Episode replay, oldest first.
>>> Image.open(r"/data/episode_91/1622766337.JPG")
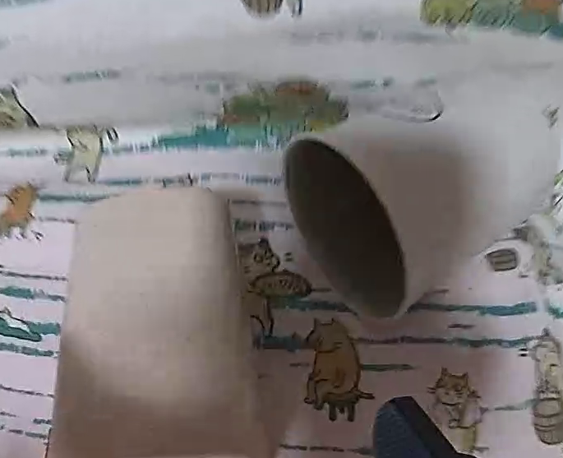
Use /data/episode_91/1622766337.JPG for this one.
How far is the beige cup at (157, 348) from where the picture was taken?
Depth: 14.3 cm.
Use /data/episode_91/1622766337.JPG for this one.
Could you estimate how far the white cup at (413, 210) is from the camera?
Its depth is about 16.7 cm.
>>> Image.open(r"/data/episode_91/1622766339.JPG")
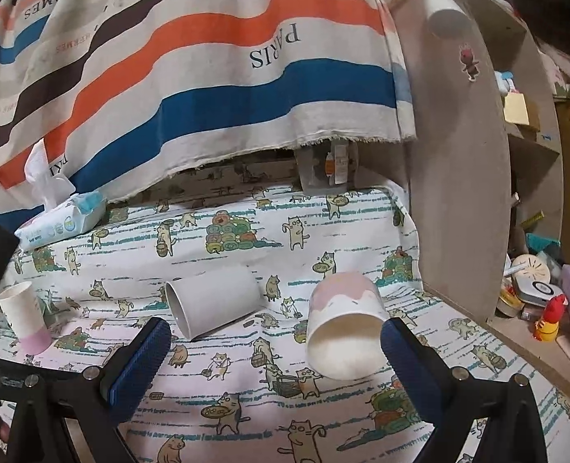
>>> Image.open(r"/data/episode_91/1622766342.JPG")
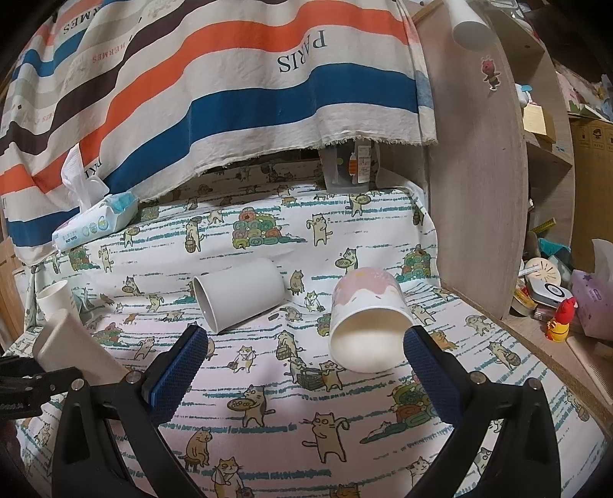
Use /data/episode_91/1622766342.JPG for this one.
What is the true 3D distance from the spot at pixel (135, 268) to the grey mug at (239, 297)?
roughly 21.8 cm
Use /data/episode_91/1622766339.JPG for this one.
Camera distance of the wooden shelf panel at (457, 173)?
Looks like 27.9 cm.
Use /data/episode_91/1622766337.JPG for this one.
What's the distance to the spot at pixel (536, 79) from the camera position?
It's 23.0 cm away.
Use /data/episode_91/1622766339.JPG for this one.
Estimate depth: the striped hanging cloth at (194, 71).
It's 28.3 cm away.
